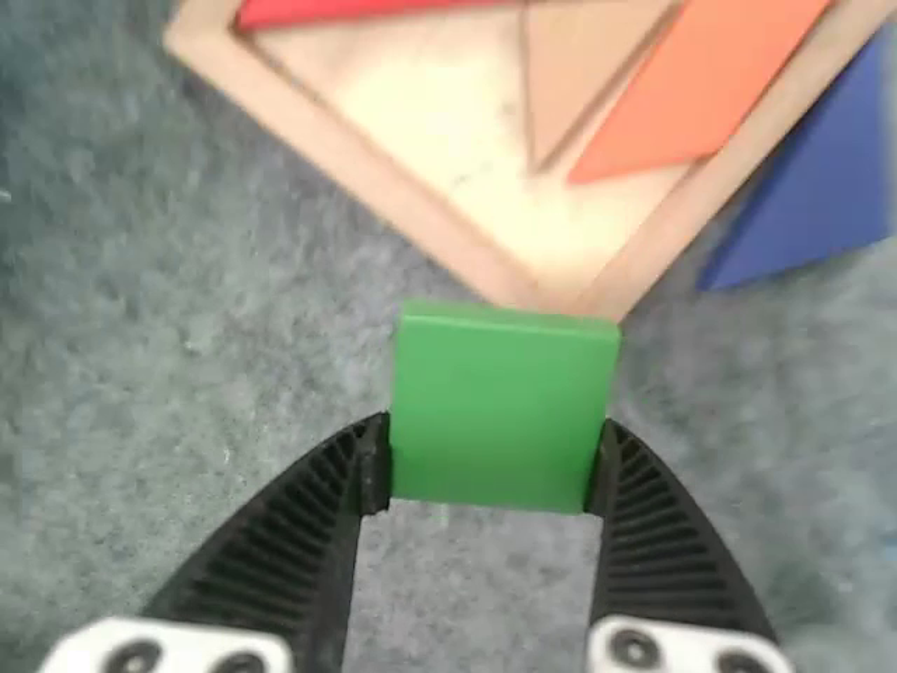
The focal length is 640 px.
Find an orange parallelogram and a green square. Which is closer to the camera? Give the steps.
Orange parallelogram: pixel (701, 77), depth ≈ 14.6 cm
Green square: pixel (502, 407), depth ≈ 11.9 cm
Comparison: 11.9 < 14.6
Closer: green square
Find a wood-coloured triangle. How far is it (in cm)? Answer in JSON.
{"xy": [583, 72], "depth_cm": 14.6}
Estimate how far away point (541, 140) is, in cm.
15.0
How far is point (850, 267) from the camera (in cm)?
17.1
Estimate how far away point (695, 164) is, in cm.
15.5
